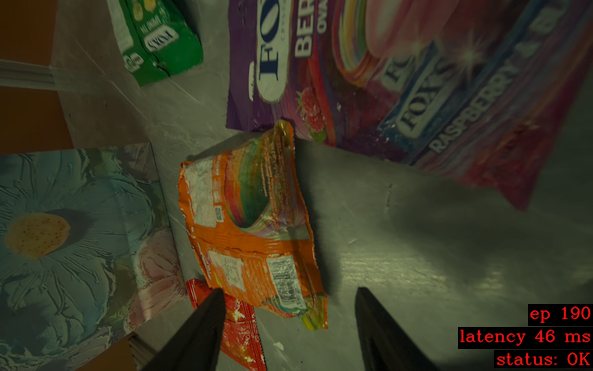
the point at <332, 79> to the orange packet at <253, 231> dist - 0.094 metres
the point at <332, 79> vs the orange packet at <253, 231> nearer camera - the point at <332, 79>
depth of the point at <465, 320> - 0.103 metres
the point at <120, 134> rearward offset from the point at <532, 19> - 0.283 metres
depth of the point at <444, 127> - 0.075 metres
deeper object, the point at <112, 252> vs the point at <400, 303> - the point at <112, 252>
